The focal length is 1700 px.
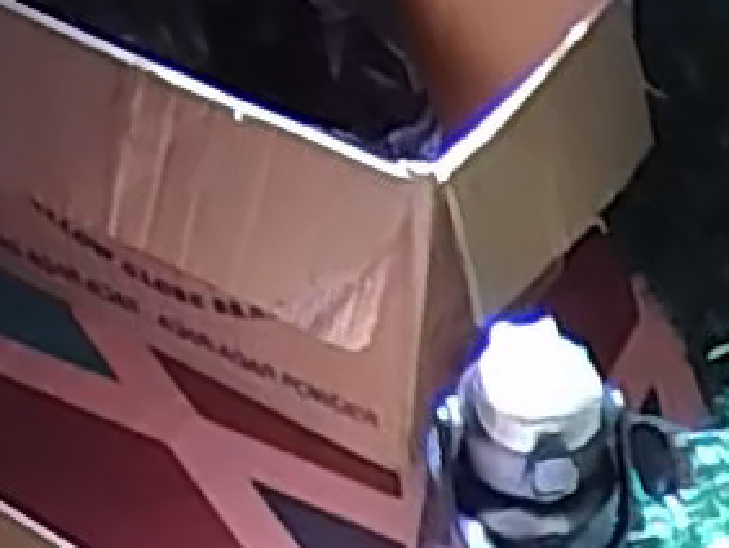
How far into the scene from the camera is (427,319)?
1123 mm

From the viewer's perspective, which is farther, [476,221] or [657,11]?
[657,11]

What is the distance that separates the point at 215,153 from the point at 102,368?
0.297m

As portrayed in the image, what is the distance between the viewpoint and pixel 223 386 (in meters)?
1.283

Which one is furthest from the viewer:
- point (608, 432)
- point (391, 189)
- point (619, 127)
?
point (619, 127)

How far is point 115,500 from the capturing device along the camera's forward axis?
49.41 inches

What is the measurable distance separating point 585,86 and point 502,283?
14.3 cm

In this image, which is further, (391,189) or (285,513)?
(285,513)

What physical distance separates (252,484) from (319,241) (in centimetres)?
23.1

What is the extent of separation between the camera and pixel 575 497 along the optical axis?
0.919 meters

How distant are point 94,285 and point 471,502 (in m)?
0.473

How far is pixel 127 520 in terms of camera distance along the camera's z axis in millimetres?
1239

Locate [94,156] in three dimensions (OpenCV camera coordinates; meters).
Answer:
(-0.181, -0.079, 1.143)

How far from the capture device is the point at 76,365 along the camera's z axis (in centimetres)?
130.7

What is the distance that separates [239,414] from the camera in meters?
1.274

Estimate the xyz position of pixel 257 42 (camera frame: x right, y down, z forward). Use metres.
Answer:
(-0.079, -0.170, 1.257)

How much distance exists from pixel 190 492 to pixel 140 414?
0.084 metres

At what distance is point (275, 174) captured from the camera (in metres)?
1.078

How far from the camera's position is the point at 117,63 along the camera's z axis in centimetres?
110.5

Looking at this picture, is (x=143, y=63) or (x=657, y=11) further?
(x=657, y=11)

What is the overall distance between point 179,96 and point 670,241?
1.467 ft

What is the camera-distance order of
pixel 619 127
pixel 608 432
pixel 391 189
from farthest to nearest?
pixel 619 127
pixel 391 189
pixel 608 432

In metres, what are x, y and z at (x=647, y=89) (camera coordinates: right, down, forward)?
(0.201, -0.131, 1.206)
